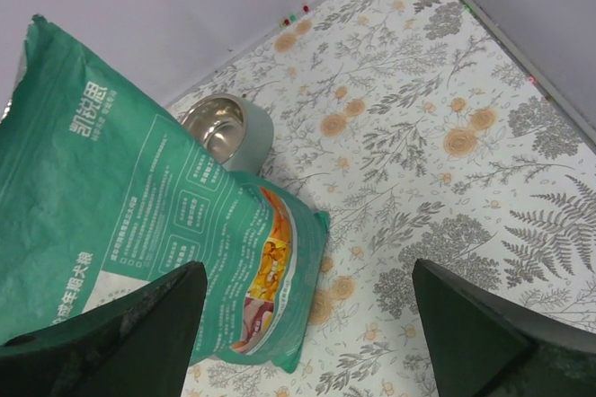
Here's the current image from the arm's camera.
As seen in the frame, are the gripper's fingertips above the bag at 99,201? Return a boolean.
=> False.
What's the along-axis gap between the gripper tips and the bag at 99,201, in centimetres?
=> Roughly 9.9 cm ahead of the tips.
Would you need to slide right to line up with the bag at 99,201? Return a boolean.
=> False
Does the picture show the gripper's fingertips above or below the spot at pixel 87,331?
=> In the picture, the gripper's fingertips are above the spot at pixel 87,331.
